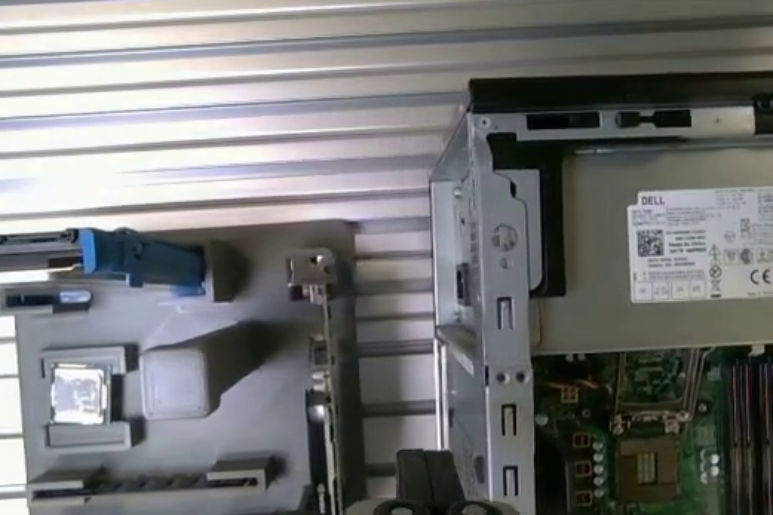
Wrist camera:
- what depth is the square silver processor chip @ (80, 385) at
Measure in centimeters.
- The depth is 35.9 cm.
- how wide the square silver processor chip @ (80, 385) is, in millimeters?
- Best guess: 36 mm.
